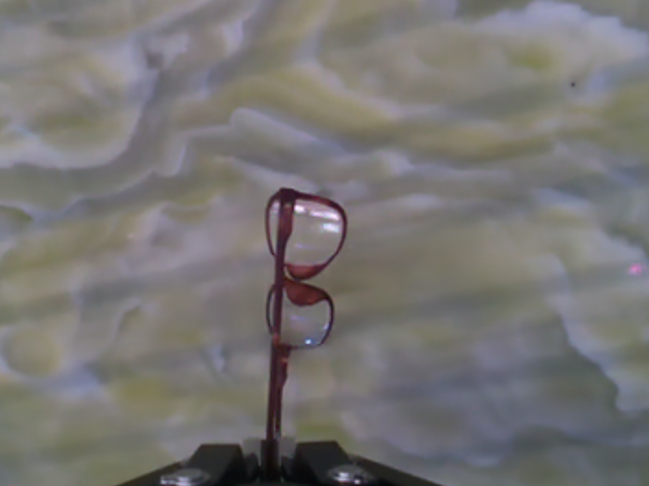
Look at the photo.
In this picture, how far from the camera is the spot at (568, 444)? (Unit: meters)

about 0.373 m

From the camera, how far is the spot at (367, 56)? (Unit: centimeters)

about 29.2 cm

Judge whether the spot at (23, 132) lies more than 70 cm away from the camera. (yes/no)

no

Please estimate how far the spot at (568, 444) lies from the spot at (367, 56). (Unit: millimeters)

about 196 mm

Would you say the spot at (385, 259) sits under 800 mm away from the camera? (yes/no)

yes

